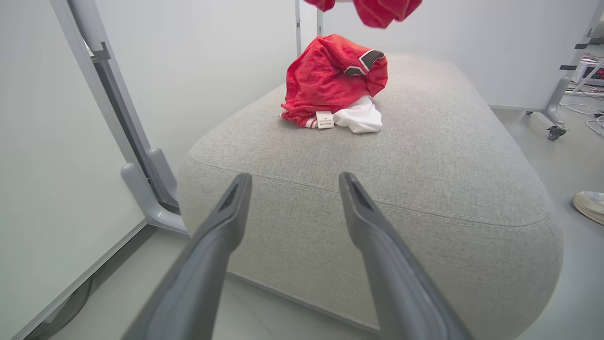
How far away from the viewer does the seat at [377, 179] sit? 280 mm
camera to the spot at pixel [93, 20] distance pls 433 mm
What's the range from the camera to the spot at pixel [121, 46]? 493 mm
Which is nearer in depth, the spot at pixel [554, 17] or the spot at pixel [67, 56]? the spot at pixel [67, 56]
